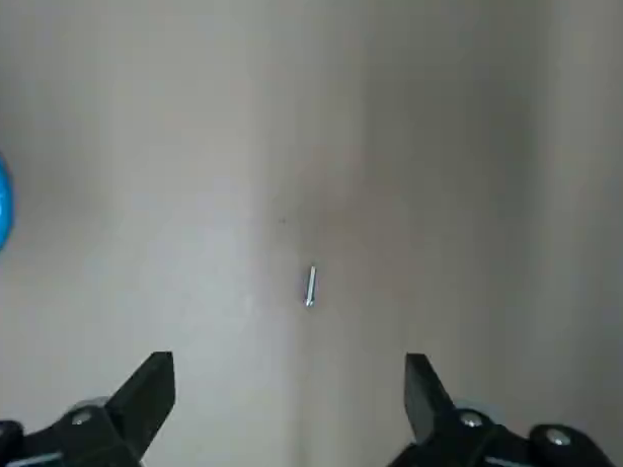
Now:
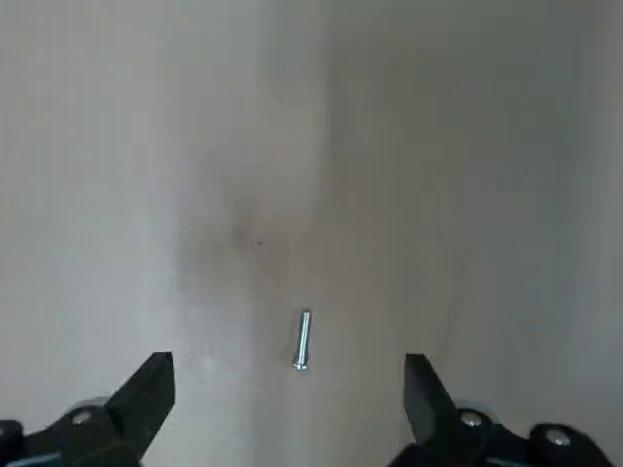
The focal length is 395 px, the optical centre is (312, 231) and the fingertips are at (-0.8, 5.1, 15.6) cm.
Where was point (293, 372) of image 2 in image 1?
[304, 309]
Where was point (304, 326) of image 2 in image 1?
[311, 276]
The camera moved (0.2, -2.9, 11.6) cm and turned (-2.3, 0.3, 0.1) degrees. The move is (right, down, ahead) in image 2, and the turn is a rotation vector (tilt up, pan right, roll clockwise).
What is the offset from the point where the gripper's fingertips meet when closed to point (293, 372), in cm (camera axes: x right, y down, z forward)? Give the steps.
Match in image 1: (304, 309)
Lens distortion: small
With the camera's turn undone = (304, 309) rotated by (2.3, -0.3, -0.1) degrees = (302, 293)
Parallax in y = 293 − 372 = -79 px
Pixels from centre = 293 − 231 = 62 px
Depth = (focal length × move down − pixels from centre × move ahead) / parallax = (395 × (-2.9) − 62 × 11.6) / (-79) = (-1145.5 − 719.2) / (-79) = -1864.7 / (-79) = 23.6 cm
Right of the camera = (x − centre x) × depth / focal length = (293 − 312) × 23.6 / 395 = -1.1 cm
Down from the camera = (y − centre y) × depth / focal length = (372 − 231) × 23.6 / 395 = 8.4 cm
Offset = (right, down, depth) − fingertips = (-1.1, 8.4, 23.6) − (-0.8, 5.1, 15.6) = (-0.3, 3.3, 8.0) cm
Is that point where the fingertips would close? no
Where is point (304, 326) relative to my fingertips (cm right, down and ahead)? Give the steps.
Match in image 1: (311, 276)
Lens distortion: small
With the camera's turn undone = (311, 276) rotated by (2.3, -0.3, -0.1) degrees = (309, 260)
Parallax in y = 260 − 326 = -66 px
Pixels from centre = 260 − 231 = 29 px
Depth = (focal length × move down − pixels from centre × move ahead) / parallax = (395 × (-2.9) − 29 × 11.6) / (-66) = (-1145.5 − 336.4) / (-66) = -1481.9 / (-66) = 22.5 cm
Right of the camera = (x − centre x) × depth / focal length = (304 − 312) × 22.5 / 395 = -0.5 cm
Down from the camera = (y − centre y) × depth / focal length = (326 − 231) × 22.5 / 395 = 5.4 cm
Offset = (right, down, depth) − fingertips = (-0.5, 5.4, 22.5) − (-0.8, 5.1, 15.6) = (0.3, 0.3, 6.9) cm
Is that point where the fingertips would close? no
